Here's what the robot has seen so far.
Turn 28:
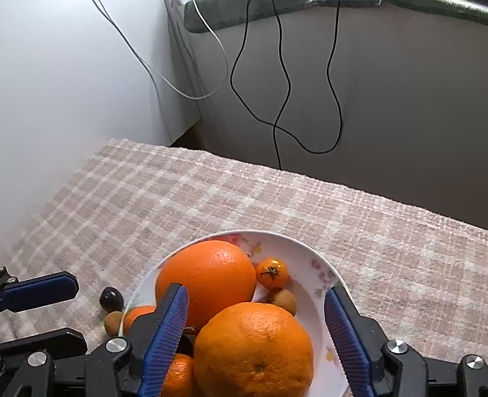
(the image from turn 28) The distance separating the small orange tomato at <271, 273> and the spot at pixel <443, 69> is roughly 17 in.
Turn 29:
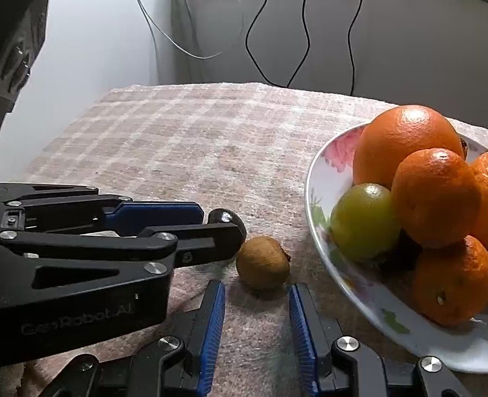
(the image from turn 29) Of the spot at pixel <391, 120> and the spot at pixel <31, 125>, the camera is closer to the spot at pixel <391, 120>.
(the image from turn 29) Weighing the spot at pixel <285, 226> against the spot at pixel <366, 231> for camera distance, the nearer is the spot at pixel <366, 231>.
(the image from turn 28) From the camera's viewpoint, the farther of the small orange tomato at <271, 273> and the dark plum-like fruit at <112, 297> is the dark plum-like fruit.
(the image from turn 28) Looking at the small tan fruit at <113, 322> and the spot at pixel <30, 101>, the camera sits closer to the small tan fruit at <113, 322>.
